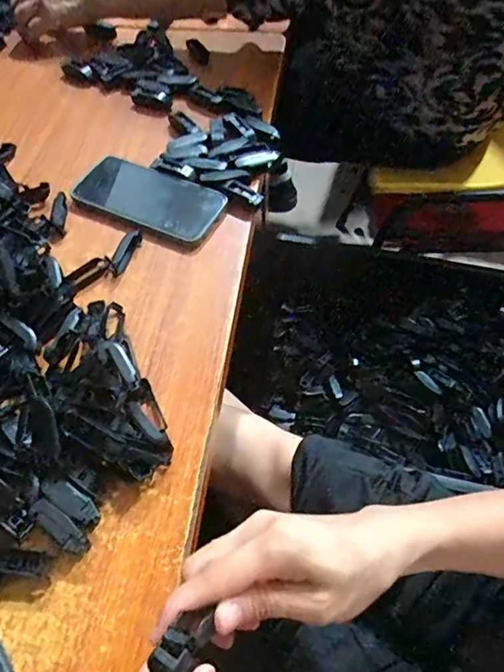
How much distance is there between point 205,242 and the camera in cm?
48.2

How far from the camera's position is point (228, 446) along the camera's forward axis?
1.637 ft

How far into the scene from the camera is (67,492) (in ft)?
1.105

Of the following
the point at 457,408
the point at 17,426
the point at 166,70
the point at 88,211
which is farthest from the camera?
the point at 457,408

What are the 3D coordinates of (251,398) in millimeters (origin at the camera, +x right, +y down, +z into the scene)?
(-2, 114, 838)

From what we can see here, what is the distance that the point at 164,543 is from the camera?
32.6cm

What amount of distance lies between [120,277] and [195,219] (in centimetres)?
10.4

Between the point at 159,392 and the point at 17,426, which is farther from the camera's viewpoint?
the point at 159,392

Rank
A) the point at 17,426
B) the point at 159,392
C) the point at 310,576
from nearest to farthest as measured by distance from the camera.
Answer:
the point at 310,576, the point at 17,426, the point at 159,392

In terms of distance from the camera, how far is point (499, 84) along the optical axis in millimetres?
708

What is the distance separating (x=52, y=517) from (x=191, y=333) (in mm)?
183

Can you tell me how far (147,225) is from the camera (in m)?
0.486

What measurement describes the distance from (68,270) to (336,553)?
1.201 ft

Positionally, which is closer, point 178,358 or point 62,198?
point 178,358

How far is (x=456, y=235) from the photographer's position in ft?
3.009

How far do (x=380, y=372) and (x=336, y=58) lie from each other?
54.2 centimetres

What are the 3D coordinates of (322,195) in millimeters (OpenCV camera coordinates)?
(189, -379, 1240)

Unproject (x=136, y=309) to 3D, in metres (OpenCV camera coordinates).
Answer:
(-0.109, -0.025, 0.433)

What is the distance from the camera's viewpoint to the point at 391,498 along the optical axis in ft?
1.382

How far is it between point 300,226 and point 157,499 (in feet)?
3.645

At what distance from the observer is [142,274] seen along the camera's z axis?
0.459m

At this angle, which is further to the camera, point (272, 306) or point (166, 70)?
point (272, 306)

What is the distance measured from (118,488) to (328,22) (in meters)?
0.746
